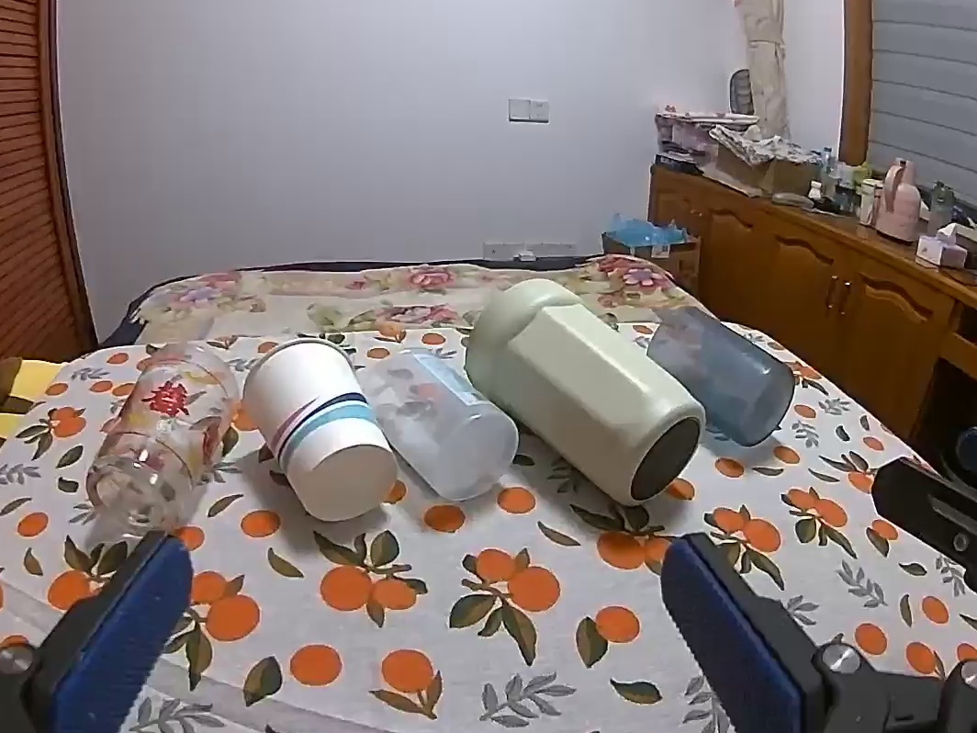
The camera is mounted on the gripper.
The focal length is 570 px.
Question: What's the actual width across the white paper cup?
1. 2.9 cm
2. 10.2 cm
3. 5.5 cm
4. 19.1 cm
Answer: 3

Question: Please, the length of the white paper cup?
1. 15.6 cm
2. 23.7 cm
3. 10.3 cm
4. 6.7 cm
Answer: 3

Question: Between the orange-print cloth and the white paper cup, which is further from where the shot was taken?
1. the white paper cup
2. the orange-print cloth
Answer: 1

